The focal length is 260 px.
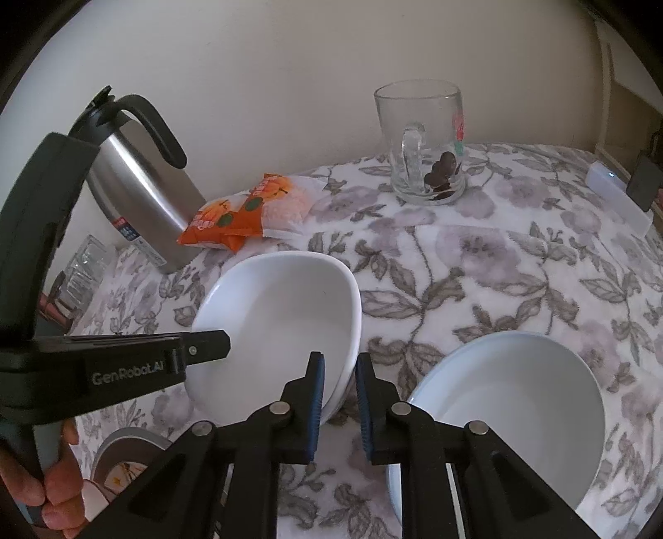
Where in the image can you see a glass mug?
(427, 145)

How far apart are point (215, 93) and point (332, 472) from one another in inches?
17.99

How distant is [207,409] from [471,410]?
15.1cm

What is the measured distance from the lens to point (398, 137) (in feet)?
0.621

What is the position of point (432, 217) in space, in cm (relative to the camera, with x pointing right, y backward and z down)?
(9.2, -22.5, -7.2)

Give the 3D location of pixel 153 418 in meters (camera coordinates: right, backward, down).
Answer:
(-0.190, -0.190, 0.132)

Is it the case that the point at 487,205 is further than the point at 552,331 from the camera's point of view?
Yes

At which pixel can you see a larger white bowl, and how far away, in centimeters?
(506, 411), 11.2 centimeters

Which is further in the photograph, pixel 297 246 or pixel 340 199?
pixel 340 199

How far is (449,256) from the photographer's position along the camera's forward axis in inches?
7.70

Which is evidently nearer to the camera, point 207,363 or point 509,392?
point 509,392

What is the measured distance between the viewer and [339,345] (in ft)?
0.487

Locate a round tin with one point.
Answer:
(124, 452)

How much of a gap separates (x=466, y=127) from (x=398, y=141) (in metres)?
0.206

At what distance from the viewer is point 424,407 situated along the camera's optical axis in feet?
0.340

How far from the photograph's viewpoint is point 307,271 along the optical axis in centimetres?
16.0

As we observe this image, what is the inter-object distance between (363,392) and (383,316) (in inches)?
3.82

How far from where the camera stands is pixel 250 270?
0.548ft

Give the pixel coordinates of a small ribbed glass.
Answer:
(83, 270)

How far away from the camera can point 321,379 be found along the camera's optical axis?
0.102m

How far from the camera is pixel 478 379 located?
4.43 inches
